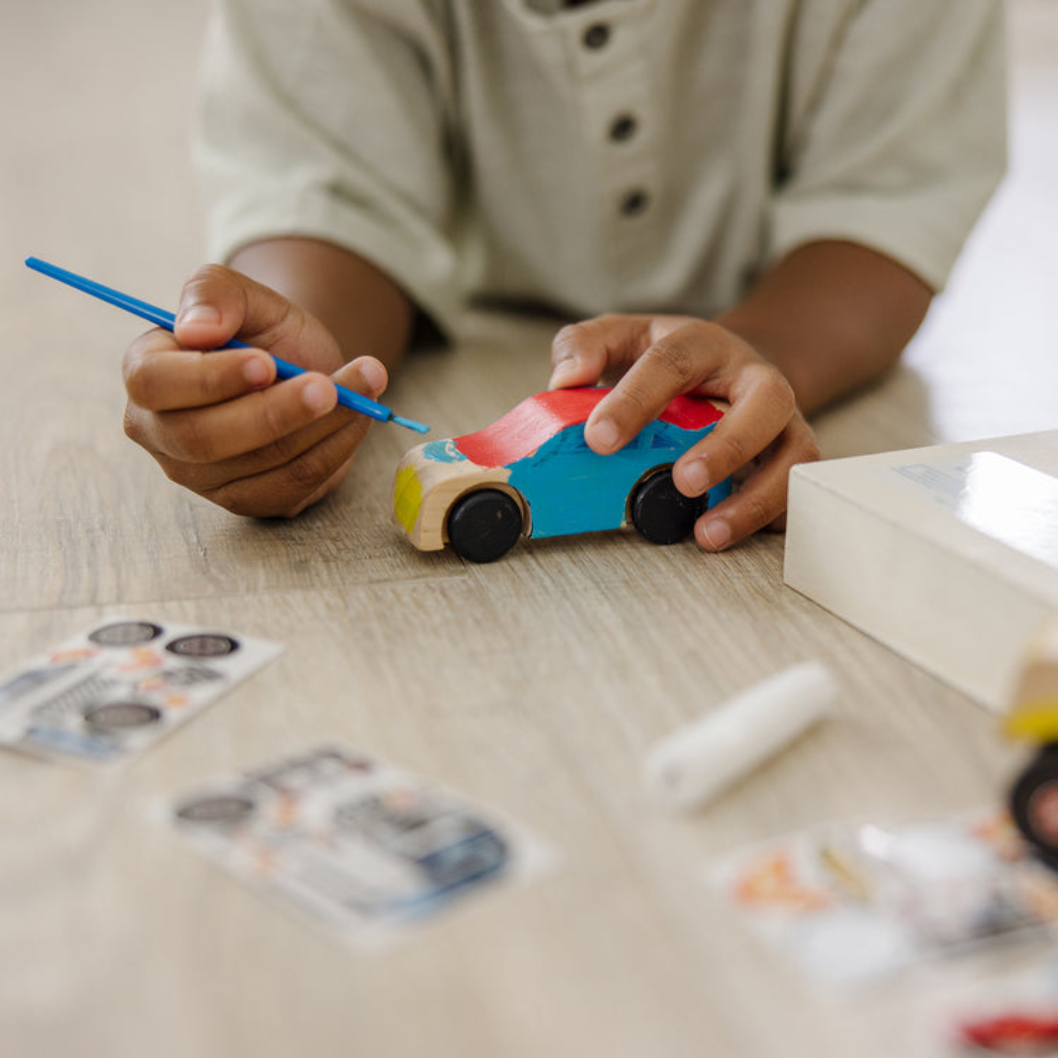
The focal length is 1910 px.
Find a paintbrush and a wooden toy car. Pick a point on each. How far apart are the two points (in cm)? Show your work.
Paintbrush: at (169, 325), depth: about 51.5 cm
Wooden toy car: at (552, 477), depth: about 51.1 cm
Difference across the image: about 11.1 cm
Depth difference = 51.5 - 51.1 = 0.4 cm
Straight-line distance = sqrt(difference across the image^2 + depth difference^2) = sqrt(11.1^2 + 0.4^2) = 11.1 cm
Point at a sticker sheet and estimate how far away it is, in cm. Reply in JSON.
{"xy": [353, 841], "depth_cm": 39.1}
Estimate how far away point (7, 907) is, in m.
0.382
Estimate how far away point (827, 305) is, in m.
0.639
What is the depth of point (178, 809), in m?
0.404
